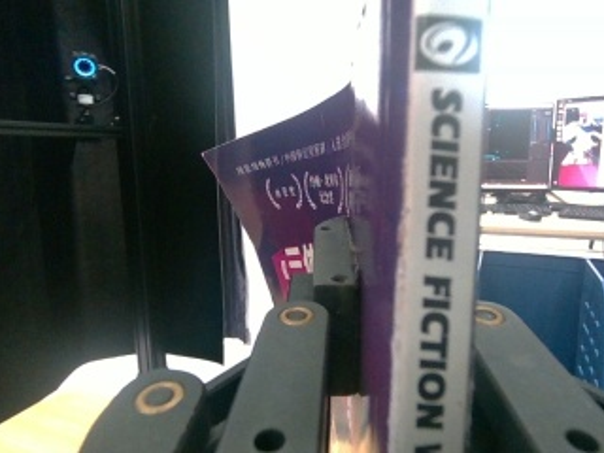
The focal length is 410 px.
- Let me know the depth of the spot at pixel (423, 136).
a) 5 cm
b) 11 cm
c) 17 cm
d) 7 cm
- a
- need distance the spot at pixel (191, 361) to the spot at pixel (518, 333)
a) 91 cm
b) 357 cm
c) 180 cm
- c
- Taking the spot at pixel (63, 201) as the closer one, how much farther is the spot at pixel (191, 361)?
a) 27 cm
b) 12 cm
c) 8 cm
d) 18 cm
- a
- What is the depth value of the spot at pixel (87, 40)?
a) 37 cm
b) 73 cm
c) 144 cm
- c
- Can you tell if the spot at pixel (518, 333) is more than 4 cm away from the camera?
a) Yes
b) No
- a
